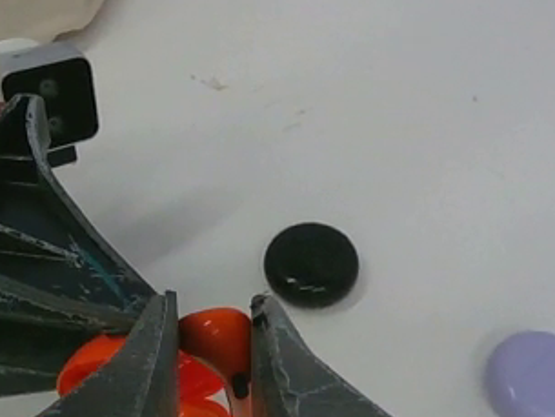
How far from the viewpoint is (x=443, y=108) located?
0.466 metres

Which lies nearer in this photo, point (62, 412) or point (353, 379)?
point (62, 412)

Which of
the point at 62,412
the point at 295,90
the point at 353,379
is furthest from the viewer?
the point at 295,90

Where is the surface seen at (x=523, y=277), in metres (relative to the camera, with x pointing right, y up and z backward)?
(0.128, -0.036, -0.379)

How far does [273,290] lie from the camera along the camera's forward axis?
1.191 ft

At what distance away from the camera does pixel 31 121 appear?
9.61 inches

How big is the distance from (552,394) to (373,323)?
0.087 m

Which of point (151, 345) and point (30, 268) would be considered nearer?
point (151, 345)

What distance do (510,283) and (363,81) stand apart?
176mm

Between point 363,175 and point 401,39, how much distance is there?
0.454 feet

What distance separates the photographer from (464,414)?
32.9 cm

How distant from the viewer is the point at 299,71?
490 millimetres

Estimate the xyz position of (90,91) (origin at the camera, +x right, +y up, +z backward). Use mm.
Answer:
(-83, 52, -312)

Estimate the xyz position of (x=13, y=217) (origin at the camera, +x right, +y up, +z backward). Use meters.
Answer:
(-0.083, -0.003, -0.217)

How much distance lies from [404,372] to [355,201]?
0.360ft

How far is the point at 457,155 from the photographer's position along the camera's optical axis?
1.434 feet

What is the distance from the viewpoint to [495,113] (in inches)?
18.16

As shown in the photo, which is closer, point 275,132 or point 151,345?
point 151,345

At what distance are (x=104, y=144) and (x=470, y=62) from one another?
25.2 cm

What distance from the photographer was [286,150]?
0.441 metres

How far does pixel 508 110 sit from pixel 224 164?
18.5 centimetres

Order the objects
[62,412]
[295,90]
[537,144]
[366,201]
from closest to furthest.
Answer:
1. [62,412]
2. [366,201]
3. [537,144]
4. [295,90]

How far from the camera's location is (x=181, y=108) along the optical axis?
0.465m
